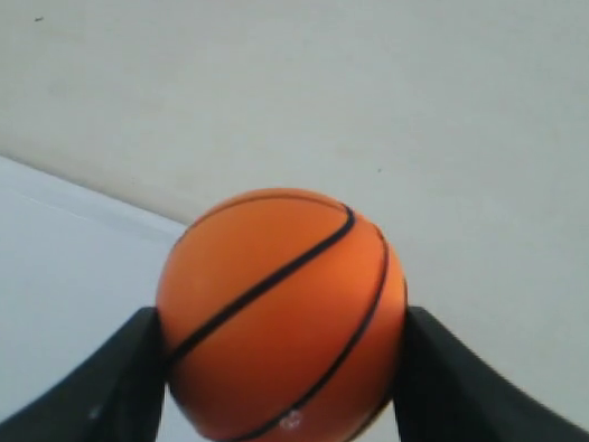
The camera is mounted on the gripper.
What's the z-distance of the surface at (205, 180) from the camera?
Around 33 cm
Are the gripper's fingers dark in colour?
Yes, they are dark.
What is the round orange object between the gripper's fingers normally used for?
It is normally used for playing ball games such as basketball.
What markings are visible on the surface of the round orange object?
Curved black lines
